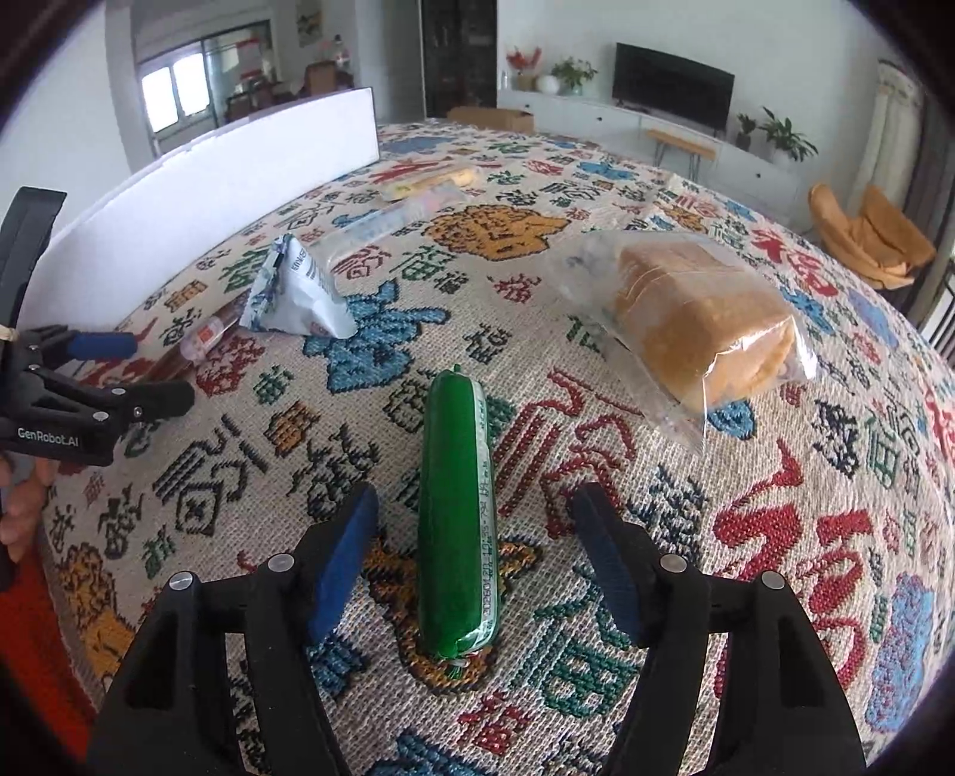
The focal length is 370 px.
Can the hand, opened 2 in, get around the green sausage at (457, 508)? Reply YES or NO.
YES
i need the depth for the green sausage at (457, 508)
Roughly 3.9 in
